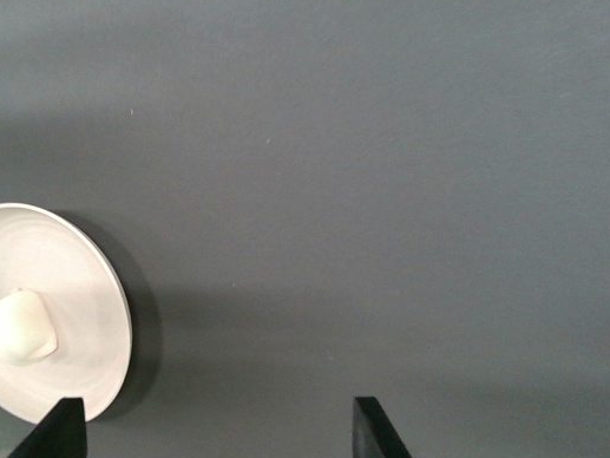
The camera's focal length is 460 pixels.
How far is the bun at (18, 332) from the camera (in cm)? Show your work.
Actual size: about 5.8 cm
Opposite edges: (4, 297), (31, 361)
Apparent size = sqrt((31 - 4)^2 + (361 - 297)^2) = 69 px
Distance from the camera = focal length * actual size / apparent size = 460 * 5.8 / 69 = 38.7 cm
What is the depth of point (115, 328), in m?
0.380
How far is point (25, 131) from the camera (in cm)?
38.0
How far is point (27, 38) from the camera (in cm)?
36.1
